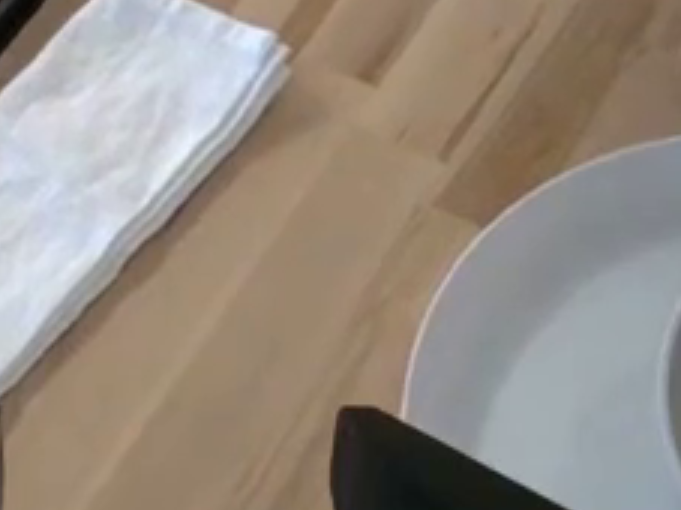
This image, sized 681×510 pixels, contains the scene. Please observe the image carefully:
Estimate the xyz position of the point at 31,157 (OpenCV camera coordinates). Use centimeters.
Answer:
(-15.0, -4.8, 45.9)

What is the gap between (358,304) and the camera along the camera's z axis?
43.3 centimetres

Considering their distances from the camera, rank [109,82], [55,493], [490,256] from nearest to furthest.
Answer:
[55,493], [490,256], [109,82]

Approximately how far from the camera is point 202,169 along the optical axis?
1.503ft

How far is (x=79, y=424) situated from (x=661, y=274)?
0.248 metres

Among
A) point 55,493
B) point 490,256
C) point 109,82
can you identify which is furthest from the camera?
point 109,82

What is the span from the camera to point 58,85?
1.573ft

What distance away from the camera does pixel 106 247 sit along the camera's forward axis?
43.4 centimetres

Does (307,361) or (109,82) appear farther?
(109,82)

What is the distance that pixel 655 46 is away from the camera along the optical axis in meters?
0.491

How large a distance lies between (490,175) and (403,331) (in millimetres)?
85

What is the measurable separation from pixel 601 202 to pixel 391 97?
10.8cm

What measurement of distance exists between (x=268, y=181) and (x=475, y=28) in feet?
0.415

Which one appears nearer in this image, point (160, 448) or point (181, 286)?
point (160, 448)

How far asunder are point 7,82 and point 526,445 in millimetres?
304

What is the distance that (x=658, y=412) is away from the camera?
0.324 meters

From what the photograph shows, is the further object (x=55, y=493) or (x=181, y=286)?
(x=181, y=286)

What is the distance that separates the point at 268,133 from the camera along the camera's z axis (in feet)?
1.554

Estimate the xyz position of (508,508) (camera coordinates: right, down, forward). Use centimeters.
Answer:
(1.3, 2.1, 8.5)

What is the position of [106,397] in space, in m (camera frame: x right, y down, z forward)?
(-0.101, 0.062, 0.413)

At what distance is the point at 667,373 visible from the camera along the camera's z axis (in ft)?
1.082

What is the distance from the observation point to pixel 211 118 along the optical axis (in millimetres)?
464

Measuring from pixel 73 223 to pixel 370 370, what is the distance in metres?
0.150
